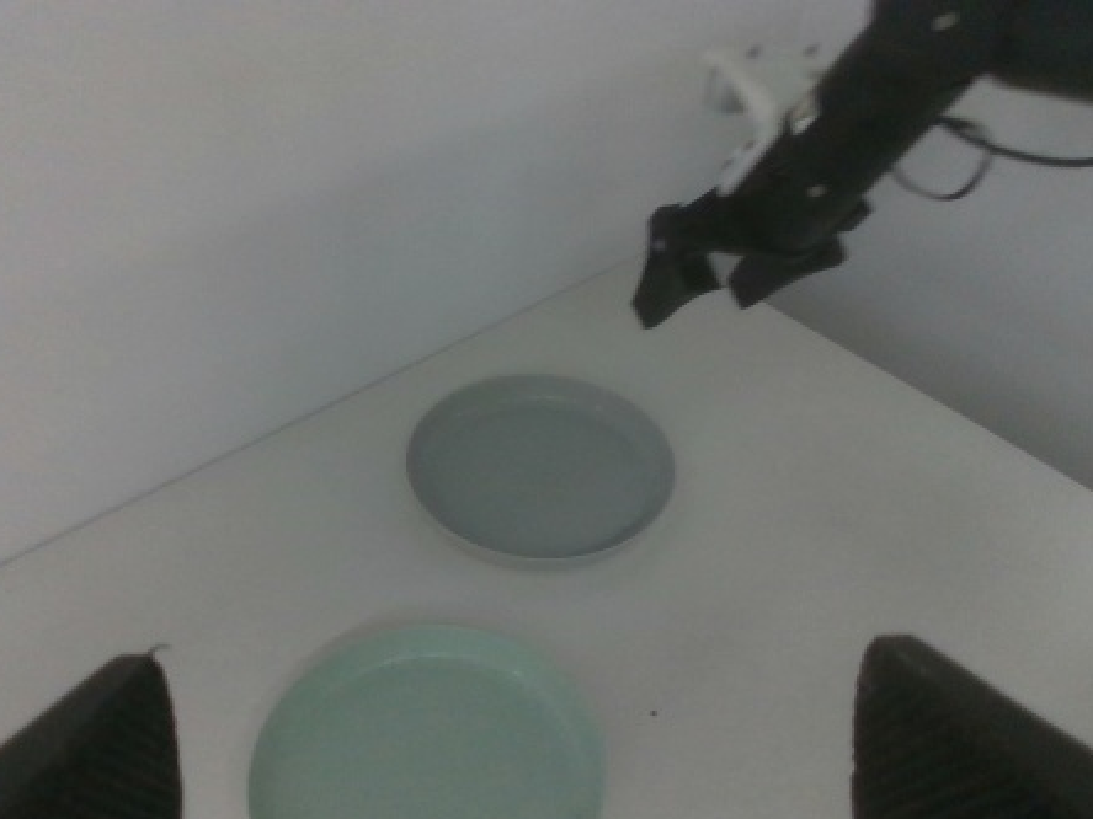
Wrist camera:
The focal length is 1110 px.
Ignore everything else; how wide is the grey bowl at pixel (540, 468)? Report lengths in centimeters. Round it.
18 cm
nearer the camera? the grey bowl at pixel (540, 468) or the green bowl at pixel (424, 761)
the green bowl
